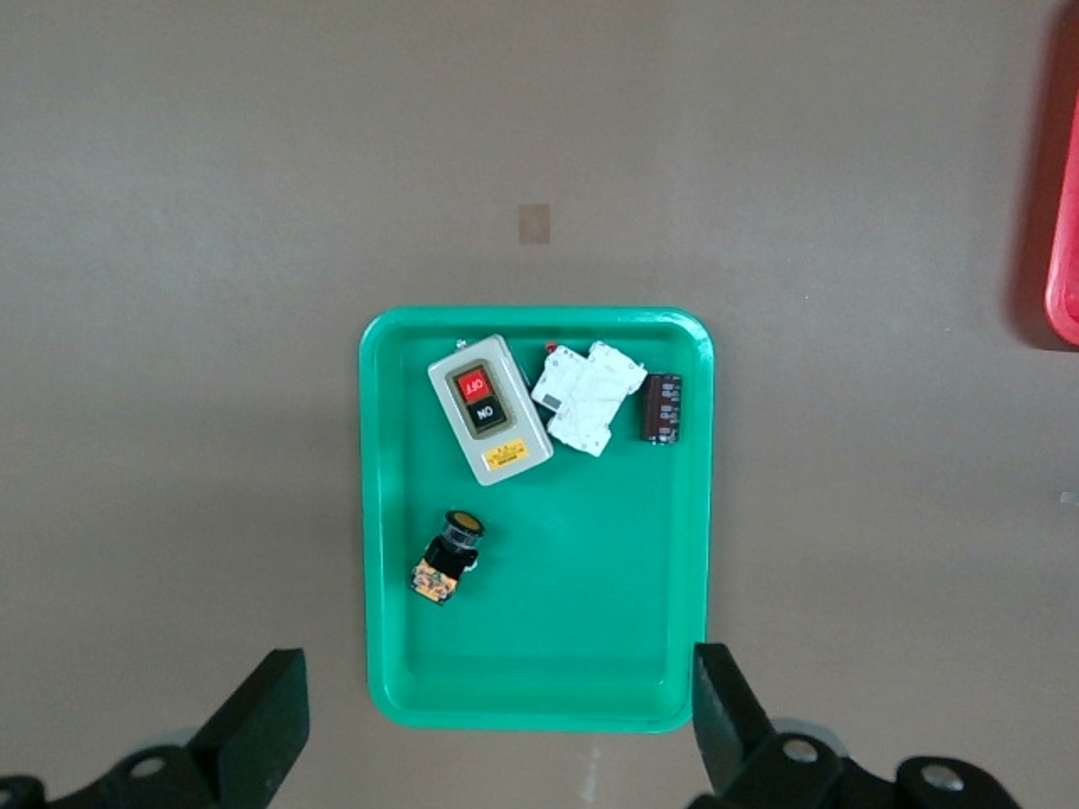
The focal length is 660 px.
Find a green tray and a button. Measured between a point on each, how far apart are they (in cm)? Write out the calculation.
Green tray: pixel (575, 624), depth ≈ 53.0 cm
Button: pixel (484, 412), depth ≈ 46.1 cm
Gap in the image plane ≈ 18.5 cm
Depth gap = 53.0 − 46.1 = 6.9 cm
Straight-line distance = √(gap in the image plane² + depth gap²) = √(18.5² + 6.9²) = 19.7 cm
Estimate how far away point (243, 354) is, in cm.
51.8
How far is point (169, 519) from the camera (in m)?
0.536
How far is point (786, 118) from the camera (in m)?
0.482
